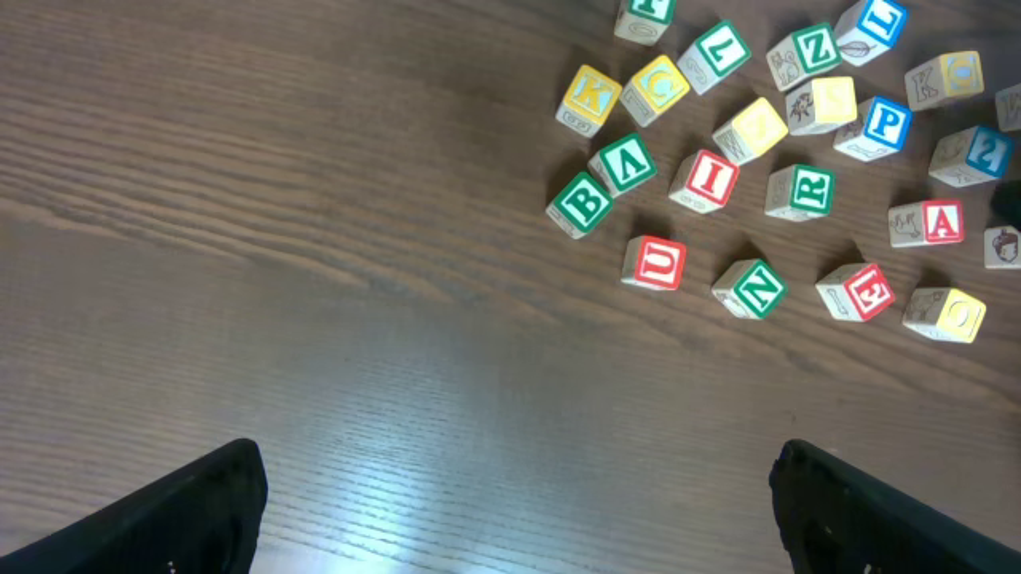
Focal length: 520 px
A horizontal line sweeps up the photo from the bottom edge. Which of the block near (945,313) or the cube near (594,93) does it touch first?
the block
If this photo were mirrored left-to-right, would the cube near (594,93) then appear to the right of the block near (945,313)?
yes
Discarding the one that sits higher in the picture, which of the cube near (594,93) or the block near (945,313) is kept?
the block
Looking from the camera, where would a wedge on the cube near (594,93) stop it from drifting sideways into the block near (945,313), right or left?
right
